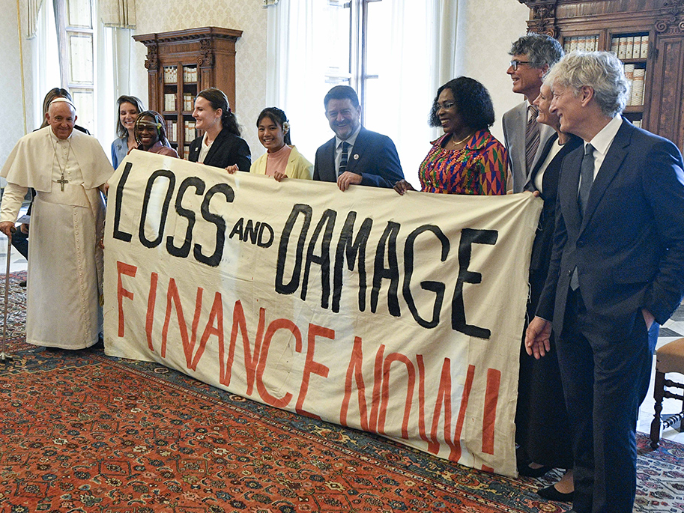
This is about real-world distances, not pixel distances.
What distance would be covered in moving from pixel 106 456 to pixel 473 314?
1.56 meters

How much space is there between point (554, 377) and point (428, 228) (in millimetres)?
766

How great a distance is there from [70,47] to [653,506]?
12406mm

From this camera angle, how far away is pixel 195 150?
428 centimetres

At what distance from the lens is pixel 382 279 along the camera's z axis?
3.07 m

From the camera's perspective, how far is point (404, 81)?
686 centimetres

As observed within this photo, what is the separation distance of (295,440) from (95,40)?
31.9 ft

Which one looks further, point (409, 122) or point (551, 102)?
point (409, 122)

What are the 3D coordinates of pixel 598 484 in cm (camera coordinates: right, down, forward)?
(79, 70, 221)

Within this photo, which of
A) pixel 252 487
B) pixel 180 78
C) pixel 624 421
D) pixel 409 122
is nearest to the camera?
pixel 624 421

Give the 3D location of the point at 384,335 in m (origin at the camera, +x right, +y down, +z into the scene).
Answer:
(0.18, 0.34, 3.06)

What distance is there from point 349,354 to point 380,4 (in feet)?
17.9

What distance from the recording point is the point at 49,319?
4256mm

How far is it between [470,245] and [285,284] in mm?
995

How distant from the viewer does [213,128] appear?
419 centimetres

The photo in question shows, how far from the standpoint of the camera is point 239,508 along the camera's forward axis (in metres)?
2.47

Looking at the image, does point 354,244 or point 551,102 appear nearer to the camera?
point 551,102

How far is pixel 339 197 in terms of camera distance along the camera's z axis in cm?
327

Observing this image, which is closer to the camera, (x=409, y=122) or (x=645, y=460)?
(x=645, y=460)

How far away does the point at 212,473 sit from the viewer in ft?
8.93

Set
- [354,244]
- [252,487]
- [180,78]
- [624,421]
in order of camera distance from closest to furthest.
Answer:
[624,421] → [252,487] → [354,244] → [180,78]

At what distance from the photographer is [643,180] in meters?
2.06

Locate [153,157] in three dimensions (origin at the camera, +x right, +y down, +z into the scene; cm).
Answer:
(-107, -56, 408)
